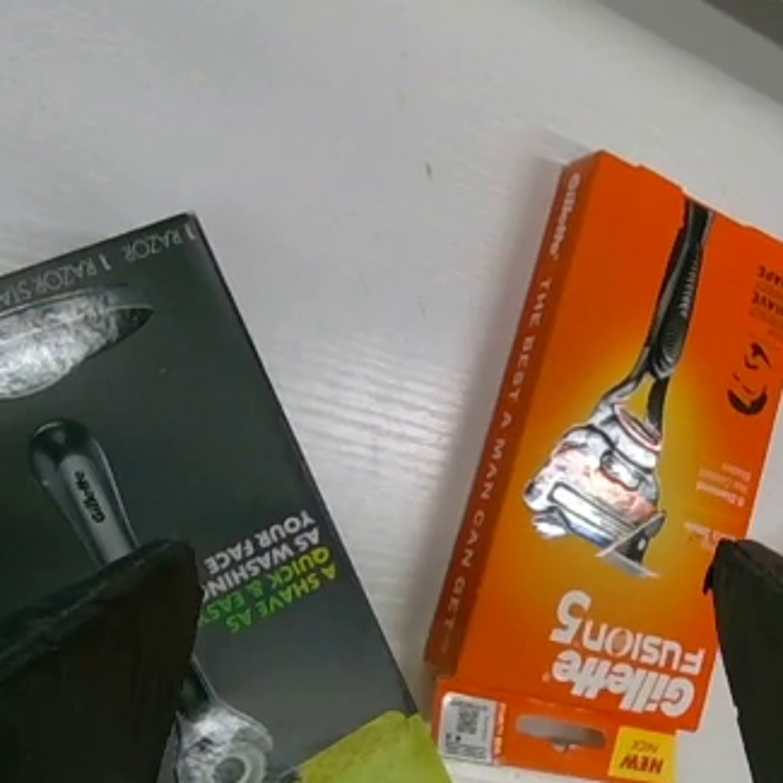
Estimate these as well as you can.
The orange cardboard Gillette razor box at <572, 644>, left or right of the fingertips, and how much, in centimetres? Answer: right 3.2
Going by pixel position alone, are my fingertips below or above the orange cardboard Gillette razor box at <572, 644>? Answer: above
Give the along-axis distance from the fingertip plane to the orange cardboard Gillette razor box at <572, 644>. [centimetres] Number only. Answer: 5.9
